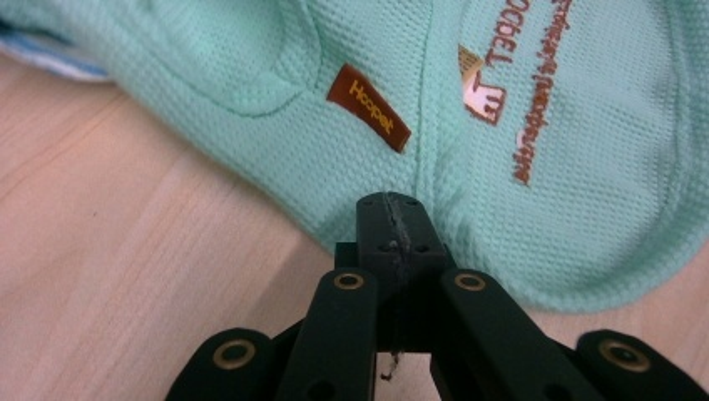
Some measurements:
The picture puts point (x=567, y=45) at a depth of 5.7 in.
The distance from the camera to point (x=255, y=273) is 4.3 in.
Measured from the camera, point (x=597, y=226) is 4.9 in away.
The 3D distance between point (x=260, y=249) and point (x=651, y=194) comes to 5.4 in.
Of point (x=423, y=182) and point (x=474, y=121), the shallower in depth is point (x=423, y=182).
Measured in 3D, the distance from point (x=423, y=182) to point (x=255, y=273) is 2.2 in.
